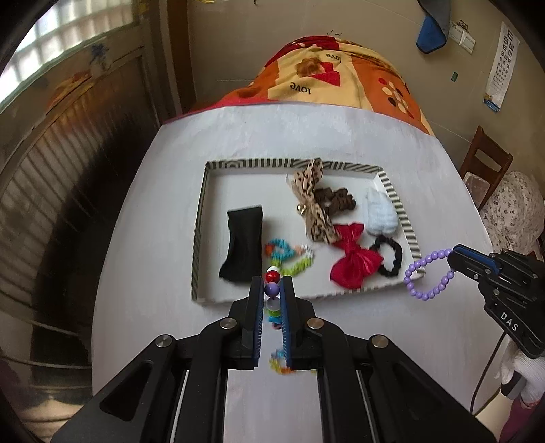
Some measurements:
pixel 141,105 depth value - 16.6 inches.
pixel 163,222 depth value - 11.8 inches.
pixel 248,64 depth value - 22.2 inches.
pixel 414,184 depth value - 15.7 inches.
